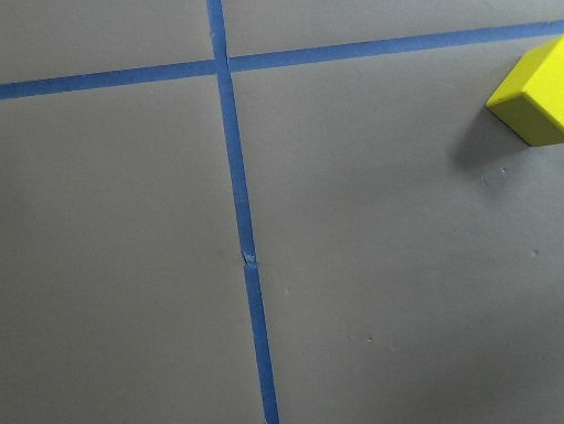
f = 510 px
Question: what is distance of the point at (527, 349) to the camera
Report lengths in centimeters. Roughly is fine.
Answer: 37

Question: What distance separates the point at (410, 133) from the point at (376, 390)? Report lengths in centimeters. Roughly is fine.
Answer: 18

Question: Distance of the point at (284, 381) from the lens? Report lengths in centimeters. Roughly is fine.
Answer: 36

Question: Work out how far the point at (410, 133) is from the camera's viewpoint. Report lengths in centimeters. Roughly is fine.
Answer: 36

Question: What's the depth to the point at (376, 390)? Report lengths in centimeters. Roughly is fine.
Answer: 37

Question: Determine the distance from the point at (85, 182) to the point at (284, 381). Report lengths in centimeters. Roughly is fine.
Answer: 19

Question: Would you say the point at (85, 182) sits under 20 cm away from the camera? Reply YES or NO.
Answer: NO

